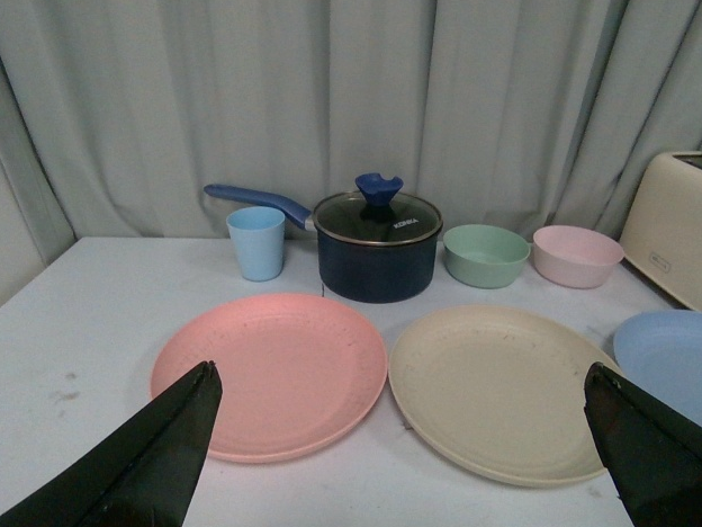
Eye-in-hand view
range to point x=239, y=171 (centimeters): 64
camera depth of point x=636, y=27 (centimeters): 54
less depth (point x=615, y=163 vs point x=257, y=24): point x=257, y=24
camera depth of point x=482, y=450 (centimeters): 38
point x=323, y=42 depth from viewpoint (centimeters): 55
point x=161, y=48 range from camera (centimeters): 54
